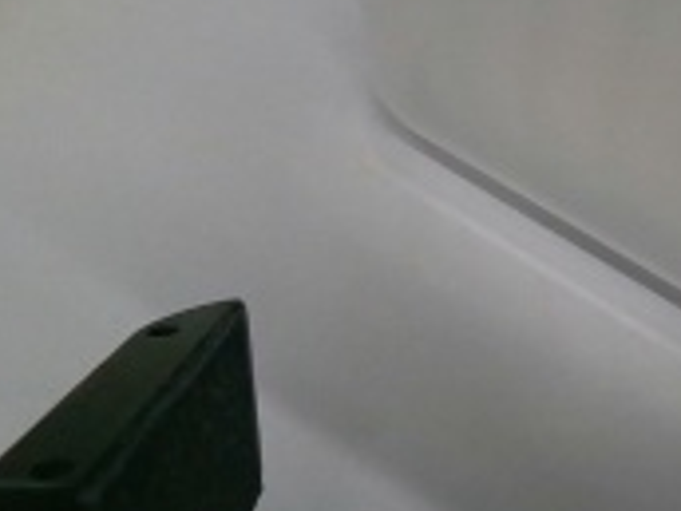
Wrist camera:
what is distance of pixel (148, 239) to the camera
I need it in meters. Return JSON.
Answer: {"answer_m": 0.167}
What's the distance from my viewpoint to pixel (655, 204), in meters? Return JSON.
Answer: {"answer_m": 0.134}
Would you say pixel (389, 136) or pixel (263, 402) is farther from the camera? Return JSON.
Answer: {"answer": "pixel (389, 136)"}
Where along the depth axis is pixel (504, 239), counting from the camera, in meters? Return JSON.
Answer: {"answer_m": 0.163}
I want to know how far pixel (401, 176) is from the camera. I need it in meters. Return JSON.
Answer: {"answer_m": 0.173}
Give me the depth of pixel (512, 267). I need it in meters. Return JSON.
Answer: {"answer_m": 0.160}
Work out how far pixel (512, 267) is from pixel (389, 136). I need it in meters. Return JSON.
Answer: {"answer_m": 0.039}
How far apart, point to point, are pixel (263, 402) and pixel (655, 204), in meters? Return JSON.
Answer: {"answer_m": 0.072}
